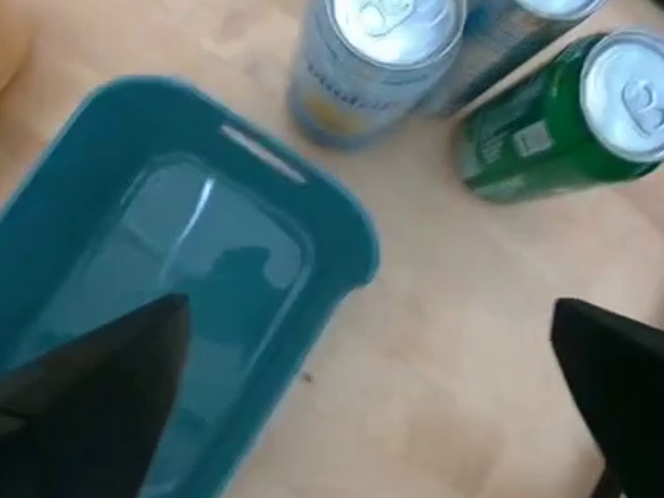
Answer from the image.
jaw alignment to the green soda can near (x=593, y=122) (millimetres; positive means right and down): +93, -22
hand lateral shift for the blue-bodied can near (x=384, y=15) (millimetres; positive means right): +10
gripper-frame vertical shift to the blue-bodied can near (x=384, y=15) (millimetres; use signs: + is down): -61
